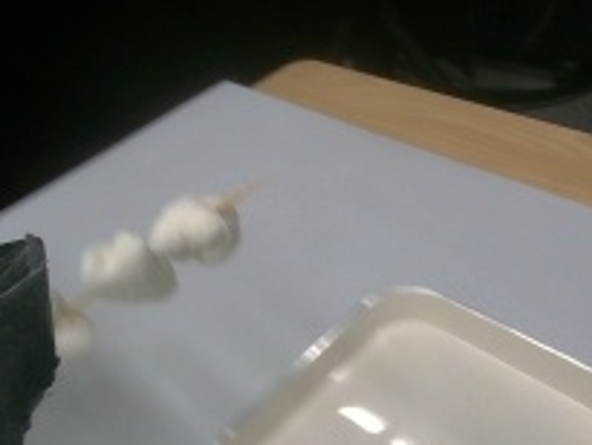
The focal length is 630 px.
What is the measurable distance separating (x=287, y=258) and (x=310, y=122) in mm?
166

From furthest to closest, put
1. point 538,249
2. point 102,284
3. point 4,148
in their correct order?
point 4,148, point 538,249, point 102,284

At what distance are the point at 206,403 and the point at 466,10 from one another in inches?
60.22

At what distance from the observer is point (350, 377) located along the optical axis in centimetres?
31.8

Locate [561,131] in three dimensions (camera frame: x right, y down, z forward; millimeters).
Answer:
(201, -69, 475)

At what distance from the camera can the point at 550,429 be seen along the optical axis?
27.3 centimetres

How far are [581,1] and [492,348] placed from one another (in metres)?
1.413

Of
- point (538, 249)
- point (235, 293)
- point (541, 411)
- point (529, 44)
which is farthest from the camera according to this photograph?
point (529, 44)

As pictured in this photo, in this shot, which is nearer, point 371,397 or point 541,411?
point 541,411

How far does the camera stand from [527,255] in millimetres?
359

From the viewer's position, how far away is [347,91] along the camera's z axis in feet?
1.965

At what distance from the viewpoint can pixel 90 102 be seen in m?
1.083

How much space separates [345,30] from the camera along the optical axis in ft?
4.934

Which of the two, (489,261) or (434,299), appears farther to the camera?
(489,261)

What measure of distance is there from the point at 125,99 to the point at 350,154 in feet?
2.430

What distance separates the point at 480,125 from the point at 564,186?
0.330 ft

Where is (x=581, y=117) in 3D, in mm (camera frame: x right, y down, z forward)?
(702, -259, 1546)

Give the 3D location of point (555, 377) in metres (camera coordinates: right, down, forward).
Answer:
(0.118, 0.070, 0.284)

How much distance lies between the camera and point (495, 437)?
27.6cm

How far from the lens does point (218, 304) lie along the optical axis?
381mm

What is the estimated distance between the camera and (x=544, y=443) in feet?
0.883

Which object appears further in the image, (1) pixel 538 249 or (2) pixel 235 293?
(2) pixel 235 293

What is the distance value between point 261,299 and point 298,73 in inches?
13.27
